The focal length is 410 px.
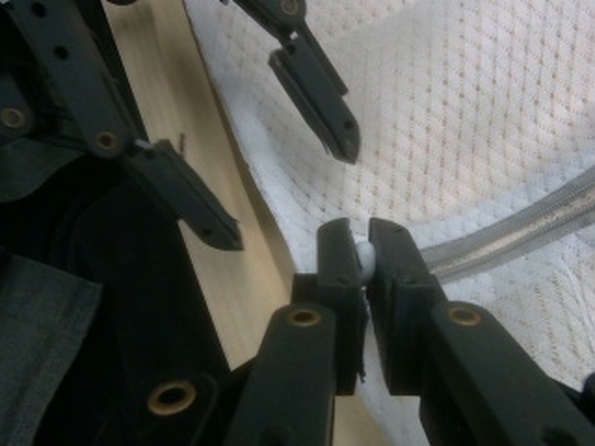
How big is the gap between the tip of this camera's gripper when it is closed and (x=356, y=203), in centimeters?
4.2

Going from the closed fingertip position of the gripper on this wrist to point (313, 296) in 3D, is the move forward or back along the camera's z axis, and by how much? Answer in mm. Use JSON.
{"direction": "back", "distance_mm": 32}

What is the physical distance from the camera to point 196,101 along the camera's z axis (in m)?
0.175

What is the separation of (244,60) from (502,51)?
0.105 metres

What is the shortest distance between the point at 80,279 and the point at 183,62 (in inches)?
4.45

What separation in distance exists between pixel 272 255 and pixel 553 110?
0.118 m

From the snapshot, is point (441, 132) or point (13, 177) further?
point (13, 177)

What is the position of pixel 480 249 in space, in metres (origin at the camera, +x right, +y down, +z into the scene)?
(0.063, 0.009, 0.135)

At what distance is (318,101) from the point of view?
12.0cm

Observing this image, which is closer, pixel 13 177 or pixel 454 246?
pixel 454 246

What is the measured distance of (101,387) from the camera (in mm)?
203

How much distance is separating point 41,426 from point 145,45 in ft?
0.601

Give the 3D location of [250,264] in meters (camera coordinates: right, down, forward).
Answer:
(-0.017, 0.015, 0.149)

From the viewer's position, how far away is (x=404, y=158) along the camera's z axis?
0.150 meters

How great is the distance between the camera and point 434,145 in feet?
0.488

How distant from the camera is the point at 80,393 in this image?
0.201m

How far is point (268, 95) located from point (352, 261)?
10.5 cm

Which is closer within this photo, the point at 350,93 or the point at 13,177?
the point at 350,93

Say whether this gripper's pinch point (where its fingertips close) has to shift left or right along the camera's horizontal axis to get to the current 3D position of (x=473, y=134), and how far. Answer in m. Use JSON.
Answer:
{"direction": "right", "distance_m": 0.051}

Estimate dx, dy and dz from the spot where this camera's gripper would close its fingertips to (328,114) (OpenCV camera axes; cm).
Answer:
(-0.6, -3.9, 0.9)

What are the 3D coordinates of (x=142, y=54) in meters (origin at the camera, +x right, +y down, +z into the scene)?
(-0.070, -0.076, 0.187)

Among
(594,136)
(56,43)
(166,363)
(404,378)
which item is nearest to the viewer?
(404,378)

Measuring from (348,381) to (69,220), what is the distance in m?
0.187

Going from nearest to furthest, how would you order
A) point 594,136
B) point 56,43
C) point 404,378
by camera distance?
point 404,378
point 56,43
point 594,136

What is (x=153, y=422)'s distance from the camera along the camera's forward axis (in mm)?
52

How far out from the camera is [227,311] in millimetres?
146

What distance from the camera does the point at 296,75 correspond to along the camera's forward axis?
0.118 m
